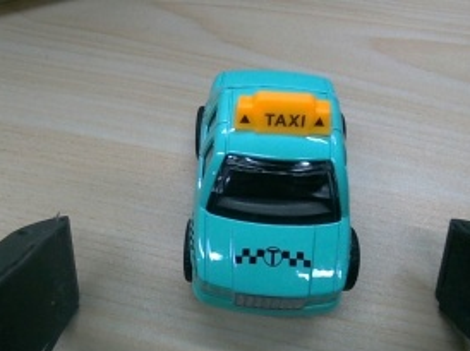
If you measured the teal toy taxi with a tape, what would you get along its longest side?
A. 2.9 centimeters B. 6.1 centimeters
B.
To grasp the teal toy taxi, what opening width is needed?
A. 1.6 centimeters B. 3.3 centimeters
B.
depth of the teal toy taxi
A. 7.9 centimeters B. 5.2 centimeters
A.
